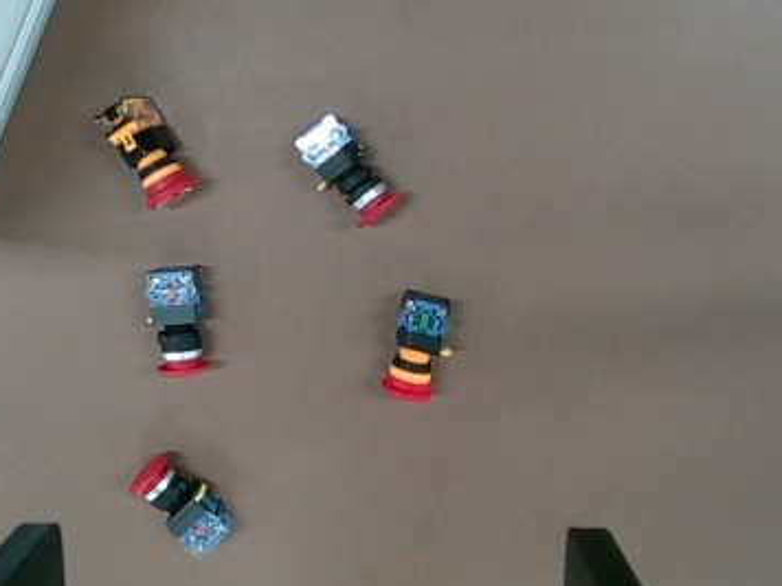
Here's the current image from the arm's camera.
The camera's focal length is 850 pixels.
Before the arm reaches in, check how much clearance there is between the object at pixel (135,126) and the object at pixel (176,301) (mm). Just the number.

45

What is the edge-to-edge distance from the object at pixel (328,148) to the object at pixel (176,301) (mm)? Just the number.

106

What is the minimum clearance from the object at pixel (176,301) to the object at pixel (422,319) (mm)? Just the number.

130

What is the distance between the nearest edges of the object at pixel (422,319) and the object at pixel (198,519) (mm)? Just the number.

158

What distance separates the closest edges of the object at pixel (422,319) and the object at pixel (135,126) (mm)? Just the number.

170

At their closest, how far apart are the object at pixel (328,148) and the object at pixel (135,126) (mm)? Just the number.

78

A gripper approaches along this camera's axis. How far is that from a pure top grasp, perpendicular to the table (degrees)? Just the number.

12

